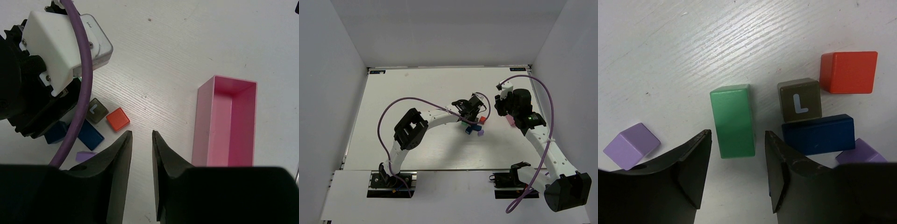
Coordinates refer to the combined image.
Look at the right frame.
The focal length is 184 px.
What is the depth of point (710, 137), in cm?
14.6
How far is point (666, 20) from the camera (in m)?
0.16
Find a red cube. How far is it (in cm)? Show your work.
Position in the image: (848, 72)
Edge pixels: (848, 52), (848, 93)
Apparent size = 93 - 52 = 41 px
Physical size ≈ 2.9 cm
Depth = focal length · physical size / apparent size = 184 · 2.9 / 41 = 13.0 cm
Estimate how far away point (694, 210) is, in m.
0.10
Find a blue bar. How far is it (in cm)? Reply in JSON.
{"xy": [818, 134], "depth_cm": 16.0}
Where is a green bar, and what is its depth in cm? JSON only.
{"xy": [732, 121], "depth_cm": 14.8}
